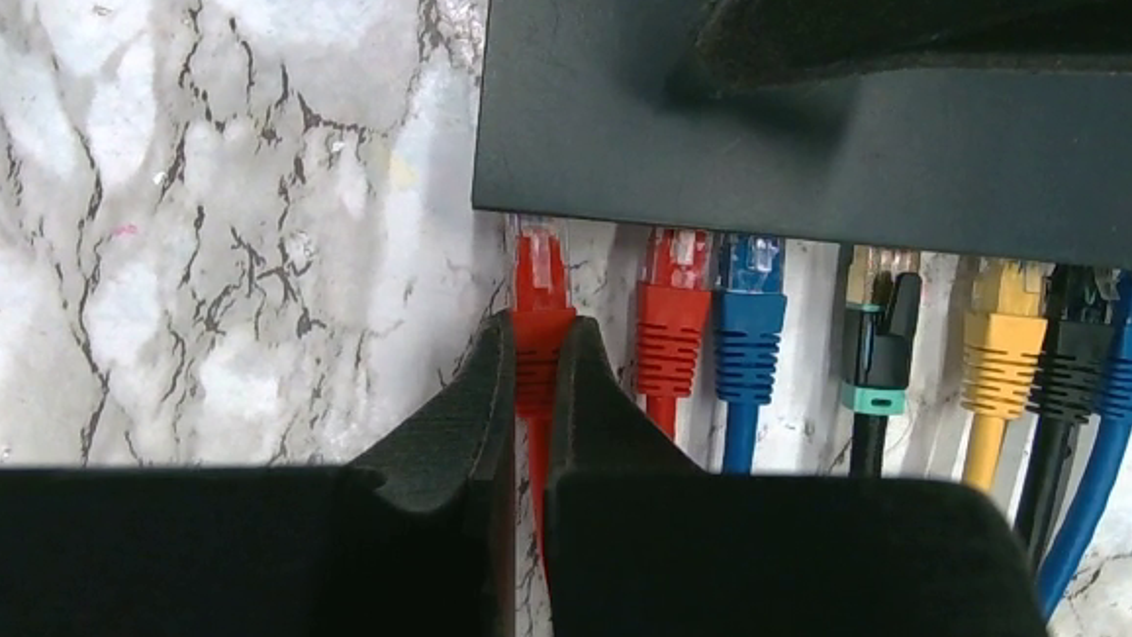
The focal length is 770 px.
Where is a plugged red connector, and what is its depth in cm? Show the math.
Pixel: (674, 296)
Endpoints: (637, 331), (701, 335)
Size in the image = sqrt((701 - 637)^2 + (335 - 331)^2) = 64 px
Actual size: about 1.3 cm
Distance from the camera = focal length * actual size / size in the image = 770 * 1.3 / 64 = 15.6 cm
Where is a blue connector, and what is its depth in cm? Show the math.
Pixel: (753, 259)
Endpoints: (715, 351), (776, 356)
Size in the image = sqrt((776 - 715)^2 + (356 - 351)^2) = 61 px
Actual size: about 1.2 cm
Distance from the camera = focal length * actual size / size in the image = 770 * 1.2 / 61 = 15.1 cm
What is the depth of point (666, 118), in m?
0.138
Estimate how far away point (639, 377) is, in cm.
15.3
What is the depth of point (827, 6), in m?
0.100
